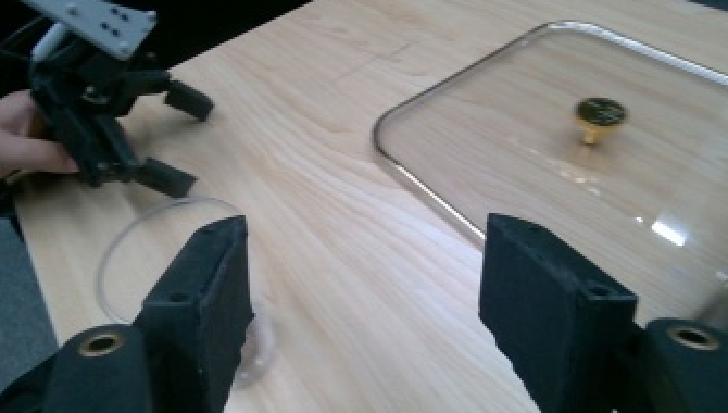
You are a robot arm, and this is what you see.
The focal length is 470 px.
Is the spot at 285,103 further back in the scene than the cup at 153,259? Yes or no?
Yes
the depth at the spot at 305,105 in m? Reply in plain English.
Its depth is about 0.42m.
Along the viewing direction, how far away is the spot at 164,203 in m? Reply in plain English.
Roughly 0.35m from the viewpoint.
